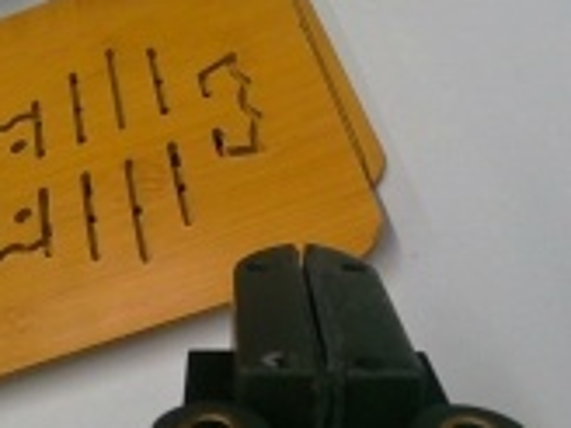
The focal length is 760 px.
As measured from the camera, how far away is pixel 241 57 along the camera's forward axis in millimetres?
262

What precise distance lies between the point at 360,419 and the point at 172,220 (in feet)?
0.528

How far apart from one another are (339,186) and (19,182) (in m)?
0.109

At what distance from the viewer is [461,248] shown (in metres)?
0.214

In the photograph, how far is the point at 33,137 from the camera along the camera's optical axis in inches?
10.30

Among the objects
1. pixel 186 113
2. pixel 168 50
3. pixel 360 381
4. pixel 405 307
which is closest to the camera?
pixel 360 381

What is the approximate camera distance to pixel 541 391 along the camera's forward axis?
187mm

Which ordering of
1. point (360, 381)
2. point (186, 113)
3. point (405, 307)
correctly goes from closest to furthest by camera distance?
point (360, 381)
point (405, 307)
point (186, 113)

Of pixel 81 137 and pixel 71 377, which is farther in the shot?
pixel 81 137

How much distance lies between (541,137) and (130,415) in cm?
14.4

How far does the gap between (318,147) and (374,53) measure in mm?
51

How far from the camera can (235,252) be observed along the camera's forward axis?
0.218 metres

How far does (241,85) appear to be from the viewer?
25.5 centimetres

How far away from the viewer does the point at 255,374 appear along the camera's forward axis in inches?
2.95

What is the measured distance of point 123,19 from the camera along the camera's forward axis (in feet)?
0.950

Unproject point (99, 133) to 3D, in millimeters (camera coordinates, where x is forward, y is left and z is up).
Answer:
(256, 64, 27)

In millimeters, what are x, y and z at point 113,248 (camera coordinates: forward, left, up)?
(227, 53, -11)

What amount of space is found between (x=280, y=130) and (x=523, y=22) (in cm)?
8.9

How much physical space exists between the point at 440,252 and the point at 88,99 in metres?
0.135

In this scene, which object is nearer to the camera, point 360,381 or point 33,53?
point 360,381

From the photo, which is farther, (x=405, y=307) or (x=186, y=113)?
(x=186, y=113)

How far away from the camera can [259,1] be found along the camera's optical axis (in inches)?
10.90

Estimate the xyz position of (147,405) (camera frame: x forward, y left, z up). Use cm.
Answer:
(20.6, 3.8, -5.3)
